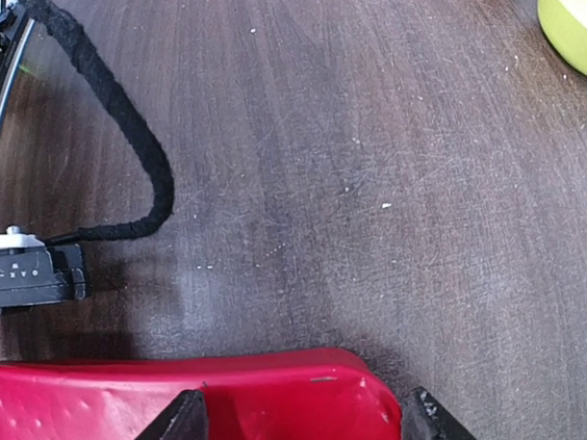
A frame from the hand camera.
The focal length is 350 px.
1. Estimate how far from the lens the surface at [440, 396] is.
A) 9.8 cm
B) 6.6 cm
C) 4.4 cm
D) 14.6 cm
D
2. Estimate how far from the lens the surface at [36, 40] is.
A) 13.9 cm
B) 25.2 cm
B
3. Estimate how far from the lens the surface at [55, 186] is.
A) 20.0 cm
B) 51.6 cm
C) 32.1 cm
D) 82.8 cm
A
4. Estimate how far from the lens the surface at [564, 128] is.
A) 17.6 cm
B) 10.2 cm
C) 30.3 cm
A
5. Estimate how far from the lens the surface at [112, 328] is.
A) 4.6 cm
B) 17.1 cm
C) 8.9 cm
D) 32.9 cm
B
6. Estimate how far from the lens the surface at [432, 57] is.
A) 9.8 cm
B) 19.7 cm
B
